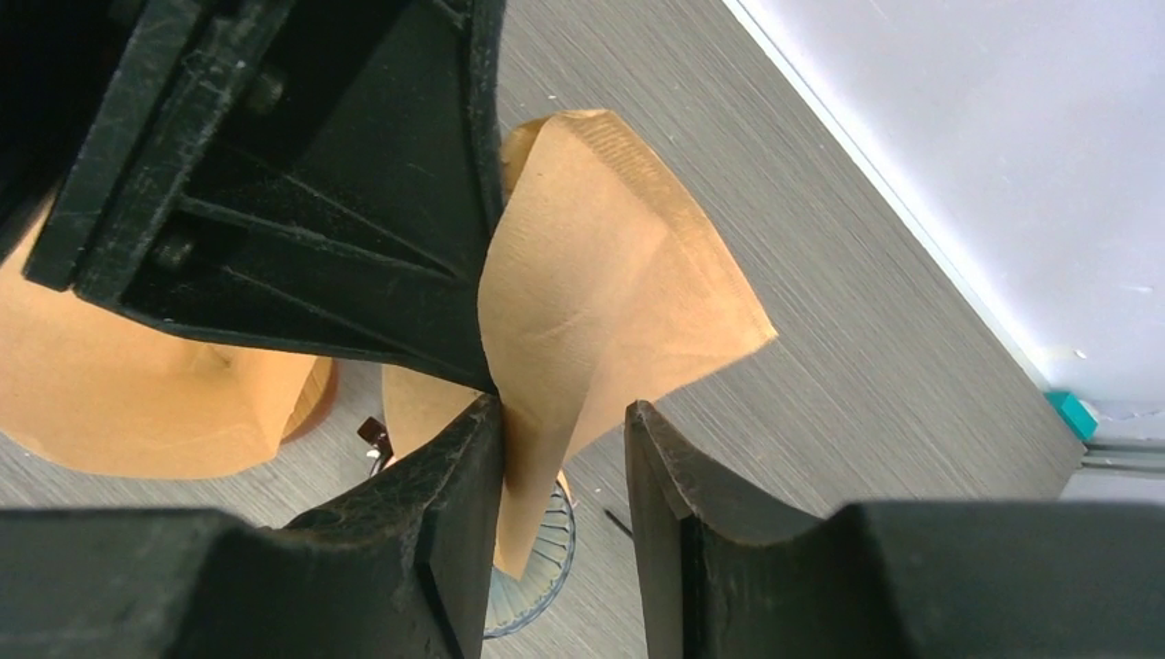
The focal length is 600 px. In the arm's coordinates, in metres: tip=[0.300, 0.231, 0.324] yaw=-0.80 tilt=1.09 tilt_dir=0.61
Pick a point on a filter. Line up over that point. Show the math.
Filter: pixel (605, 295)
Spot straight below the gripper: (563, 408)
Gap right in the image ≈ -0.001 m
Gap up in the image ≈ 0.020 m
Image right, in the arm's axes = (cos(yaw), sin(yaw)) = (cos(-0.80), sin(-0.80)) = (0.697, -0.717)
Image up, in the arm's axes = (-sin(yaw), cos(yaw)) = (0.717, 0.697)
Move = gap right × image right + gap up × image up = -0.001 × (0.697, -0.717) + 0.020 × (0.717, 0.697) = (0.014, 0.015) m
Goal = tip + move = (0.300, 0.231) + (0.014, 0.015) = (0.314, 0.246) m
Length of the move = √(0.014² + 0.015²) = 0.021 m
Lined up before moving (within 0.02 m)? 0.021 ≥ 0.02, so no
